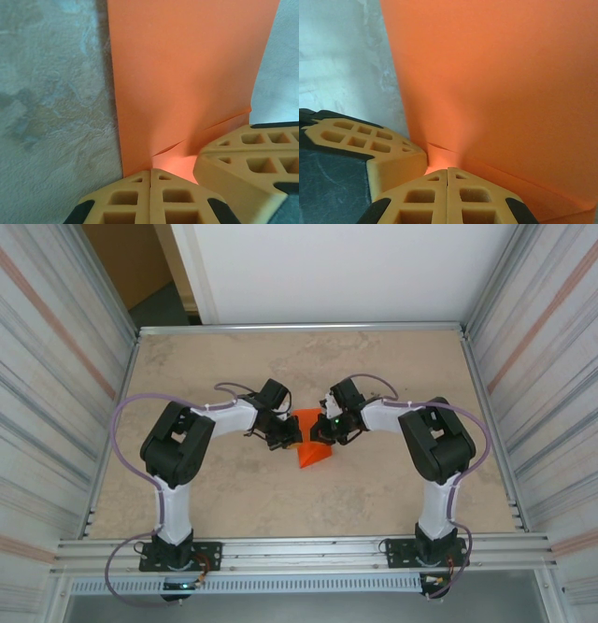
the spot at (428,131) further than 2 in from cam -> yes
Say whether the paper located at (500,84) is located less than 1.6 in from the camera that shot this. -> no
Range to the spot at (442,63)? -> 3.4 in
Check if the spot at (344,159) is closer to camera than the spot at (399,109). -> yes
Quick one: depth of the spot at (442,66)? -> 3.4 in
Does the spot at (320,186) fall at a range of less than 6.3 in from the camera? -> yes
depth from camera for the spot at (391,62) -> 4.5 in
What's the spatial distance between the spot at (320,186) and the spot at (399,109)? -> 2.4 in
